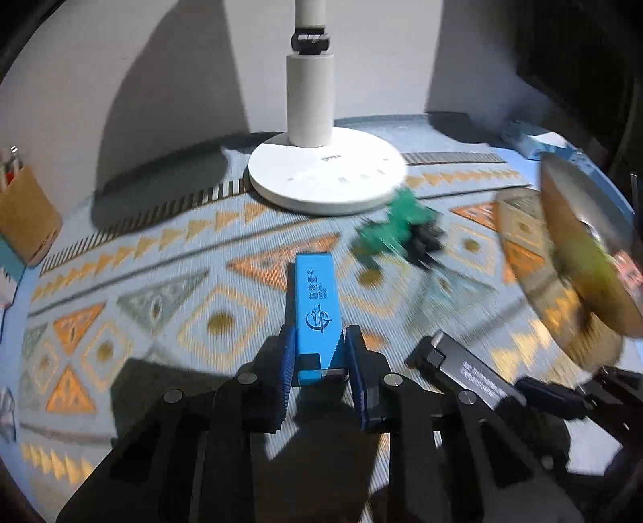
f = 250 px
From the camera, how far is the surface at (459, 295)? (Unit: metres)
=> ~0.152 m
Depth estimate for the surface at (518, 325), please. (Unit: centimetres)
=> ~13.5 cm
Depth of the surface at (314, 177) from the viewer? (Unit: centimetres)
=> ~20.2 cm
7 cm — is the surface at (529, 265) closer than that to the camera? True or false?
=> false
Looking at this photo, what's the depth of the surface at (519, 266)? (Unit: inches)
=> ~6.6 in
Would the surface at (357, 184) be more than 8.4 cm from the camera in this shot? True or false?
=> true
